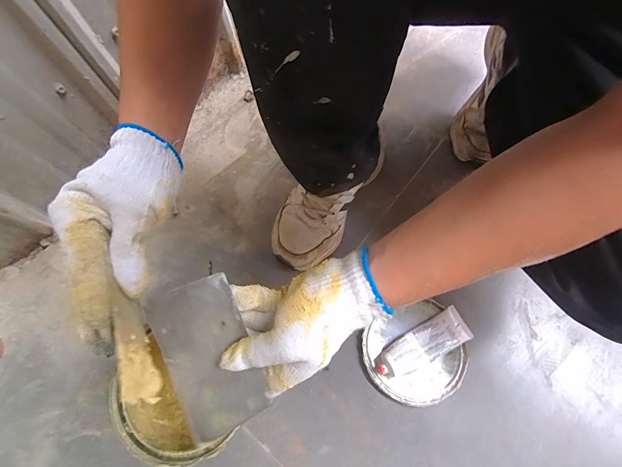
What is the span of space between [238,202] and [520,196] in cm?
45.0

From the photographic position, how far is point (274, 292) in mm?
312

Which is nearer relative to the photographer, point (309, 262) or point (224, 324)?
point (224, 324)

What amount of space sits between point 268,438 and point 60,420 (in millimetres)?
303

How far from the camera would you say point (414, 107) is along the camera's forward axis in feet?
2.062

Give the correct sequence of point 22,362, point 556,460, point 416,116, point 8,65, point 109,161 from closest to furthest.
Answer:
point 109,161 → point 8,65 → point 556,460 → point 22,362 → point 416,116

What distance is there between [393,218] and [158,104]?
401mm

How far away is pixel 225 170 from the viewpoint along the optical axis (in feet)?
1.918

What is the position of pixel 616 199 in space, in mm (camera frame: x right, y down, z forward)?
(186, -21, 191)

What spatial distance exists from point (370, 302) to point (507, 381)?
0.360m

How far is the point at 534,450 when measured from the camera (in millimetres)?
427

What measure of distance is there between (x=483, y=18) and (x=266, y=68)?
0.994 feet

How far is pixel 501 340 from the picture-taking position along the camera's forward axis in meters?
0.479

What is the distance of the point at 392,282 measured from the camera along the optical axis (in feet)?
0.814

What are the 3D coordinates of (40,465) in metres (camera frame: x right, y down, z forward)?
(-0.373, 0.320, 0.434)

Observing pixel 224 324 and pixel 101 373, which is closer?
pixel 224 324

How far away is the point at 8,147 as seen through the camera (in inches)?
16.72

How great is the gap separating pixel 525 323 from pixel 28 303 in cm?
78.7

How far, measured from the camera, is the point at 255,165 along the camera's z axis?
592 millimetres

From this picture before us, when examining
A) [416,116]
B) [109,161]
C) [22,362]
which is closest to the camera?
[109,161]

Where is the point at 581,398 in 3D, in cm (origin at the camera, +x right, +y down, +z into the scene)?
(38.5, 23.5, 44.7)

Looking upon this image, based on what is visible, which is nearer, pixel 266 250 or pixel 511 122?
pixel 511 122

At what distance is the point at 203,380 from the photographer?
0.281m
